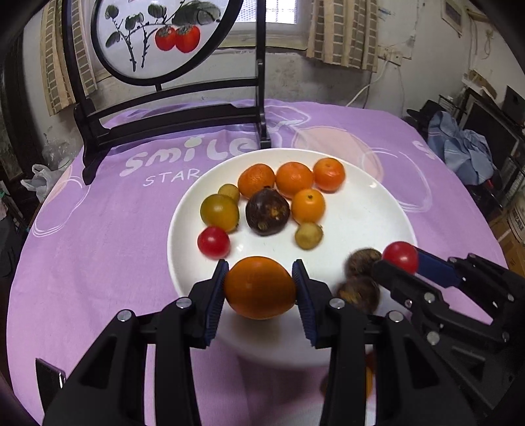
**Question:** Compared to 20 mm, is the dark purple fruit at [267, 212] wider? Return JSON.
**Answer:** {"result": true}

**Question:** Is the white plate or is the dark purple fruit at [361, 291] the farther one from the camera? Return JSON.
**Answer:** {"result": "white plate"}

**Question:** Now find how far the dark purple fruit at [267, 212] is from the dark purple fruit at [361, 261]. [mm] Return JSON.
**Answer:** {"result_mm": 99}

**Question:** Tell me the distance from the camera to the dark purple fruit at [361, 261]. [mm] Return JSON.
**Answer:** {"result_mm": 163}

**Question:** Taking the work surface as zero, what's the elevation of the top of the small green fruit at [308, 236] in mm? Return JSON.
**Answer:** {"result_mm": 26}

